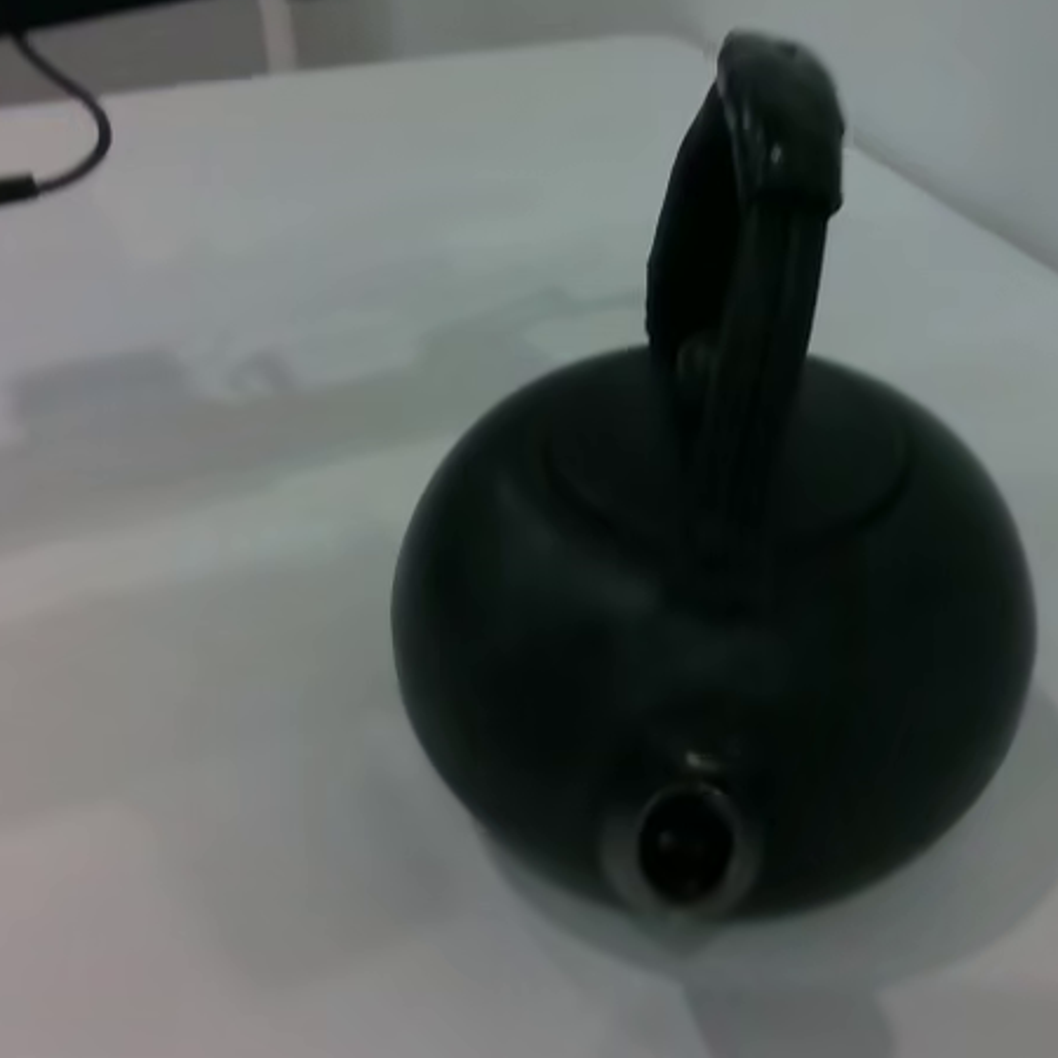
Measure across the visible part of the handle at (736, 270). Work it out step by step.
True size ≈ 7.7 cm
Edge pixels: (691, 473), (788, 42)
Apparent size = sqrt((788 - 691)^2 + (473 - 42)^2) = 442 px
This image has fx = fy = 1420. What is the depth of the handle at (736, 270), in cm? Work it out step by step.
Distance from the camera = focal length * true size / apparent size = 1420 * 7.7 / 442 = 24.7 cm
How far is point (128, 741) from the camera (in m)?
0.334
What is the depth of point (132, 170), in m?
0.610
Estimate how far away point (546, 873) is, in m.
0.279
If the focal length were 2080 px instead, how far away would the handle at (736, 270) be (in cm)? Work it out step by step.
Distance from the camera = focal length * true size / apparent size = 2080 * 7.7 / 442 = 36.2 cm
